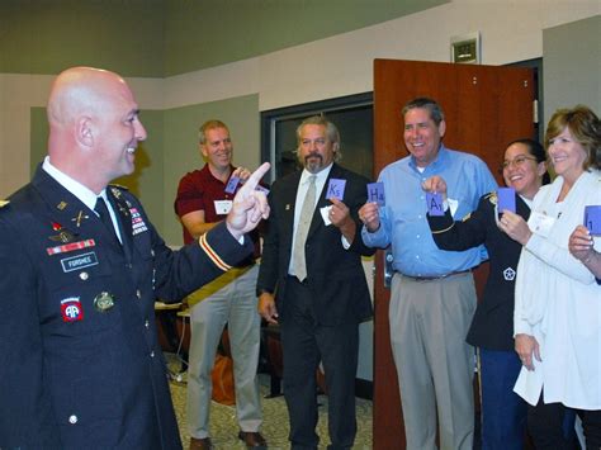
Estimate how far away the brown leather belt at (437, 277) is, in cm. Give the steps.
Endpoints: (395, 273), (470, 271)
Physical span ≈ 35.7 cm
Span in pixels = √((470 − 395)² + (273 − 271)²) = 75 px
Focal length ≈ 740 px
Depth = focal length × physical span / span in pixels = 740 × 35.7 / 75 = 352.2 cm
